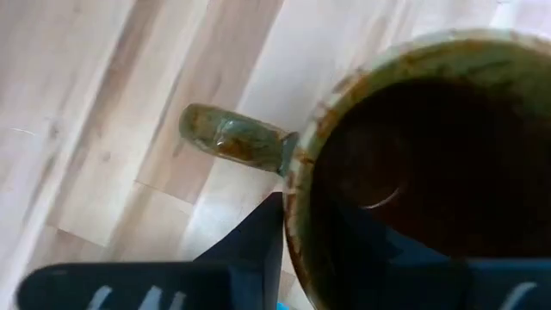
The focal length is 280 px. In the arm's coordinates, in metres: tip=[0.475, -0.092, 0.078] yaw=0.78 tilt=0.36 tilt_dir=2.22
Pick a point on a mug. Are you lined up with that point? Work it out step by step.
Mug: pixel (498, 58)
Where the gripper would land: (306, 203)
Gap right in the picture: about 0.053 m
Gap up in the picture: about 0.048 m
Picture right, in the arm's axes = (cos(yaw), sin(yaw)) = (cos(0.78), sin(0.78)) = (0.711, 0.703)
Picture up, in the arm's axes = (-sin(yaw), cos(yaw)) = (-0.703, 0.711)
Move = gap right * picture right + gap up * picture up = 0.053 * (0.711, 0.703) + 0.048 * (-0.703, 0.711) = (0.004, 0.071) m
Target = tip + move = (0.475, -0.092) + (0.004, 0.071) = (0.479, -0.021) m
Distance to move = sqrt(0.004^2 + 0.071^2) = 0.071 m
Lined up (within 0.02 m)? 0.071 >= 0.02, so no
